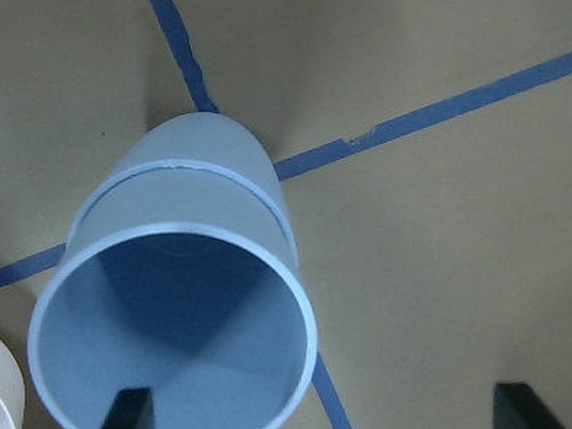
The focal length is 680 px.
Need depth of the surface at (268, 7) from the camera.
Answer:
11.7 in.
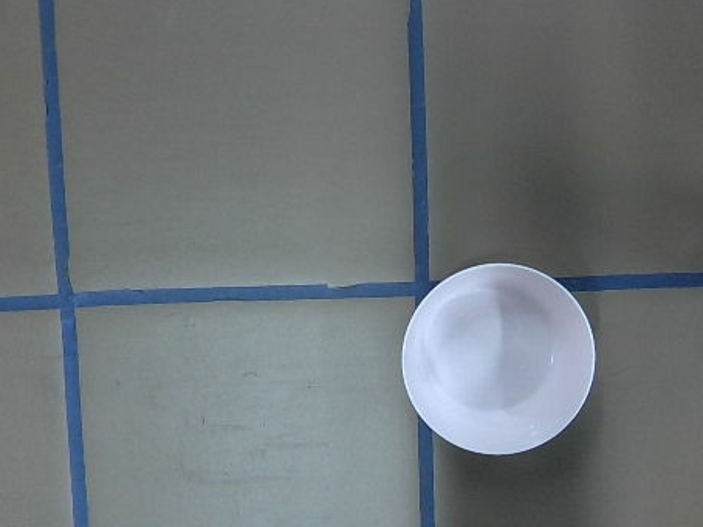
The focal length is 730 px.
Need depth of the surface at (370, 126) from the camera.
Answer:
18.8 in.
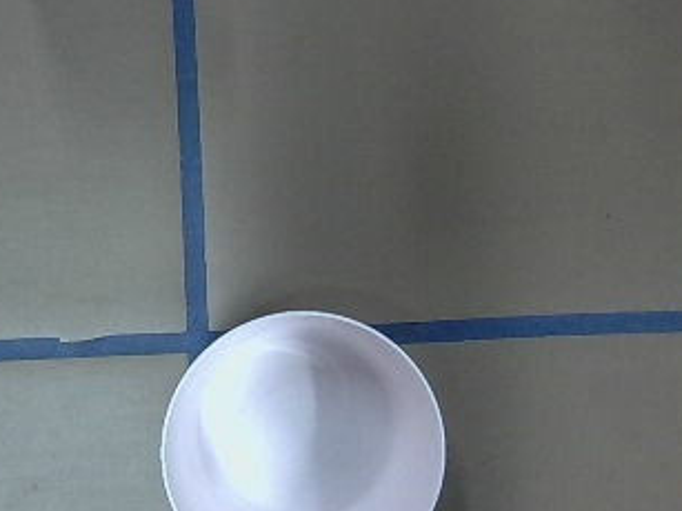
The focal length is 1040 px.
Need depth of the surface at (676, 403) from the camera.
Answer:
19.4 in.
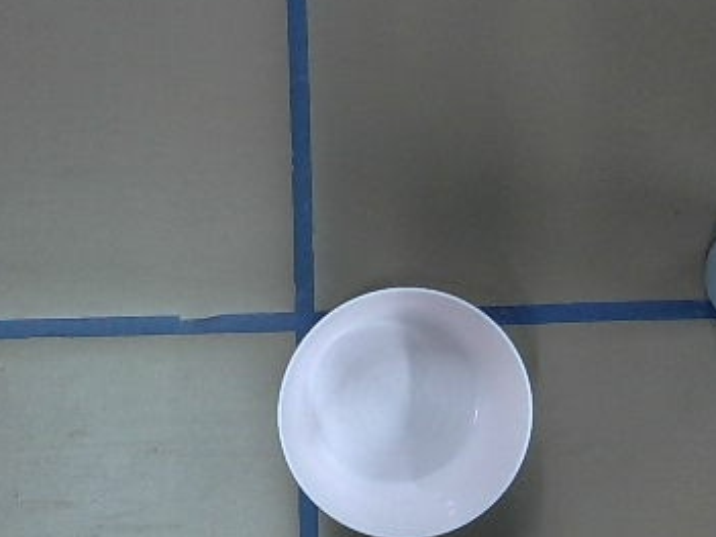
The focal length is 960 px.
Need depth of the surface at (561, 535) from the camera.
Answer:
19.7 in.
